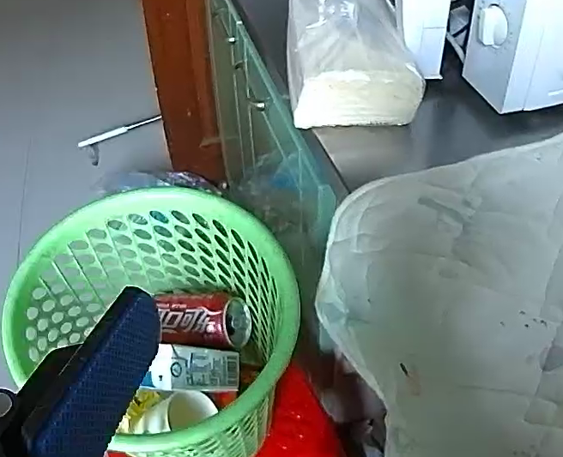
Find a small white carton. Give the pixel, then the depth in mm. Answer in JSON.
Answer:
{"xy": [196, 368], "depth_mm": 480}

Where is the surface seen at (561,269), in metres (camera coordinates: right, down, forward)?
(0.206, 0.036, 0.355)

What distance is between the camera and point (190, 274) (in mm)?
596

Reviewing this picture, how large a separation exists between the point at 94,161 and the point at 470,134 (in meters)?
1.403

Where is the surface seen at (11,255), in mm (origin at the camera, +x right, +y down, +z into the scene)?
(-774, 103, 1376)

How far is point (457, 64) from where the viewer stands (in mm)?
544

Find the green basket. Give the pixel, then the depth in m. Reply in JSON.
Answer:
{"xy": [67, 267], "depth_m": 0.515}

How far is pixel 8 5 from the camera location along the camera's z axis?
259.1cm

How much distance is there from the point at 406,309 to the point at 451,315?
32mm

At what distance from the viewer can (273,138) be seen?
67.7 centimetres

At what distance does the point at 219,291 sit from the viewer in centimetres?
60.4

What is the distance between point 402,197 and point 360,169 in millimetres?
60

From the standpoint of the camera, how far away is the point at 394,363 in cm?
38.2

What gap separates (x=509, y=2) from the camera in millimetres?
408

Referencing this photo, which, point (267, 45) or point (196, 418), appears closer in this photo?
point (196, 418)

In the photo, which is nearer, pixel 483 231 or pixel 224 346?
pixel 483 231

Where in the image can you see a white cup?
(183,413)

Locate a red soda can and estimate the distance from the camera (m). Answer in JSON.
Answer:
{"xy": [202, 319], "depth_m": 0.540}

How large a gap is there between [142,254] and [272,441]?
0.262 metres

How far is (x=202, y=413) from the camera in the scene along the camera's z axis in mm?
499

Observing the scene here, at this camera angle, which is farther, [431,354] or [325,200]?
[325,200]
